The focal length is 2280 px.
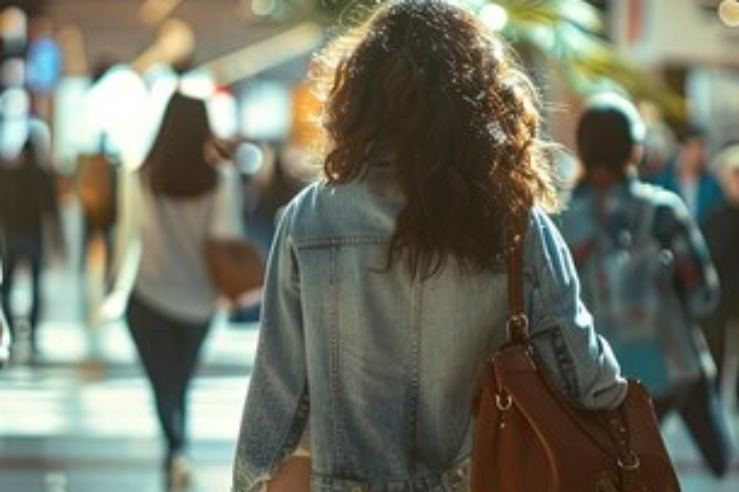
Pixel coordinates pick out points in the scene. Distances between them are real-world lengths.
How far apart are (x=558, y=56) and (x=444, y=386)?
17059 mm

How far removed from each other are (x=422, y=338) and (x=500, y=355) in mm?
140

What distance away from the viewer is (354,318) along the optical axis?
336 centimetres

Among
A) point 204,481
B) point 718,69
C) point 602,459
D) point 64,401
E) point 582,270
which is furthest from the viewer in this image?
point 718,69

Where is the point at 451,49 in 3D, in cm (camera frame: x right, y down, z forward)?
(12, -29, 338)

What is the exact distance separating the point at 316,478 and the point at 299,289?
0.28 meters

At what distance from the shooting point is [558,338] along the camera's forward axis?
3.37 metres

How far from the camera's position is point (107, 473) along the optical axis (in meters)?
10.7

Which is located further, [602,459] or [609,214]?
[609,214]

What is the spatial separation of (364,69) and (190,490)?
6835 millimetres

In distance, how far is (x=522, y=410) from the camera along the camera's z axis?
10.7 ft

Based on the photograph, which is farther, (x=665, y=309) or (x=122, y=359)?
(x=122, y=359)

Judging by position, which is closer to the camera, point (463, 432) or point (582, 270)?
point (463, 432)

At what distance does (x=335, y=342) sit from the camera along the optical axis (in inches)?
133

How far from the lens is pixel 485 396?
327 centimetres

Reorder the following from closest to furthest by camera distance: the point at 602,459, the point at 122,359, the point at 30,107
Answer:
the point at 602,459 → the point at 122,359 → the point at 30,107

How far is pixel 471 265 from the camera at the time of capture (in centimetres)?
333

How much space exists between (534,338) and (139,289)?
6323mm

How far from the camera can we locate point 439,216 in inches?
130

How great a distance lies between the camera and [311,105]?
3.64 m

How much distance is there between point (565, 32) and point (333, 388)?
17189 millimetres

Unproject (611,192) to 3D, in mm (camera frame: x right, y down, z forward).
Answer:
(725, -159, 6818)

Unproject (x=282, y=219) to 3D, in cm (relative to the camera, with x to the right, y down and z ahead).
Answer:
(-13, -4, 339)
